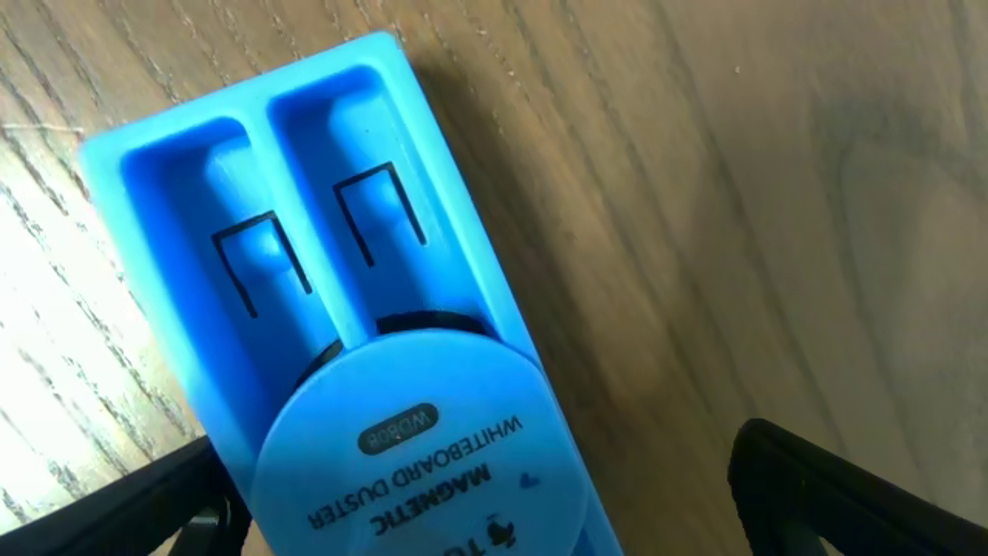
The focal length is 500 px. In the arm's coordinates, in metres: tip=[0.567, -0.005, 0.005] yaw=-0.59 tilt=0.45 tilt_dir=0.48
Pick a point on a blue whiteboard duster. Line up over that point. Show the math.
Blue whiteboard duster: at (355, 355)
Where the gripper would land: (488, 459)
Error right in the image ≈ -0.023 m
Error up in the image ≈ 0.023 m
Image right, in the arm's axes = (cos(yaw), sin(yaw)) = (cos(-0.59), sin(-0.59)) = (0.831, -0.556)
Image up, in the arm's axes = (-sin(yaw), cos(yaw)) = (0.556, 0.831)
Move = error right · image right + error up · image up = -0.023 · (0.831, -0.556) + 0.023 · (0.556, 0.831) = (-0.006, 0.032) m
Target = tip + move = (0.567, -0.005) + (-0.006, 0.032) = (0.561, 0.027) m
Distance to move = √((-0.006)² + 0.032²) = 0.033 m
Already lined up (within 0.02 m)? 0.033 ≥ 0.02, so no
